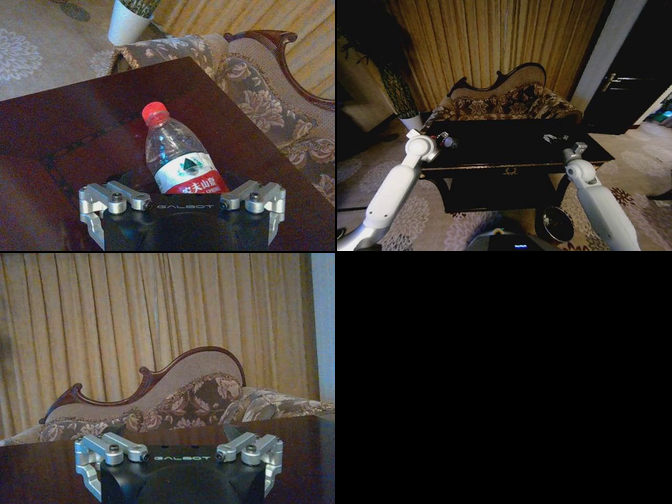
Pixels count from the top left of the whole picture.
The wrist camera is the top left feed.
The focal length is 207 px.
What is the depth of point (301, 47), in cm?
170.7
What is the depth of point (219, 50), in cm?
132.0
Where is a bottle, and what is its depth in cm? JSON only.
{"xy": [177, 160], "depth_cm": 20.2}
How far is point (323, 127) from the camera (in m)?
1.31
